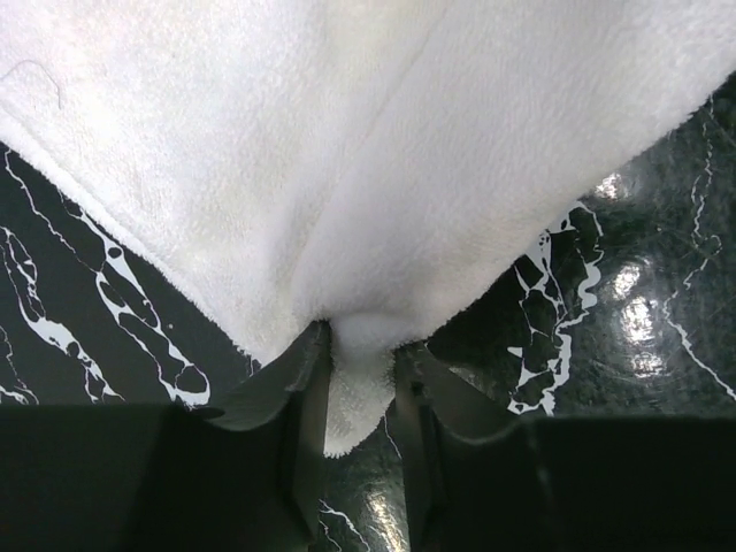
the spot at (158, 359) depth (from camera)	7.6 in
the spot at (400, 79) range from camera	4.4 in
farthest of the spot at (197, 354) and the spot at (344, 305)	the spot at (197, 354)
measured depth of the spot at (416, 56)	4.3 in
